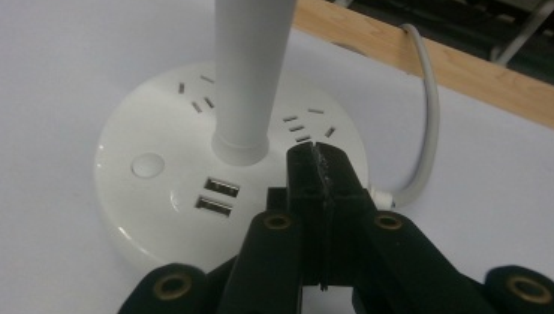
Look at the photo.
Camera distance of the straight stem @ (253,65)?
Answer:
about 9.9 centimeters
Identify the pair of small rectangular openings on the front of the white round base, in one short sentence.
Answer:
They are two USB ports.
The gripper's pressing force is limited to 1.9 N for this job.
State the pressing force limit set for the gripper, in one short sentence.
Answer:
The pressing force limit is 1.9 N.
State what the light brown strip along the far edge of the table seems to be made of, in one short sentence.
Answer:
It seems to be made of wood.
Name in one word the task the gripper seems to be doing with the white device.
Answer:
Pressing
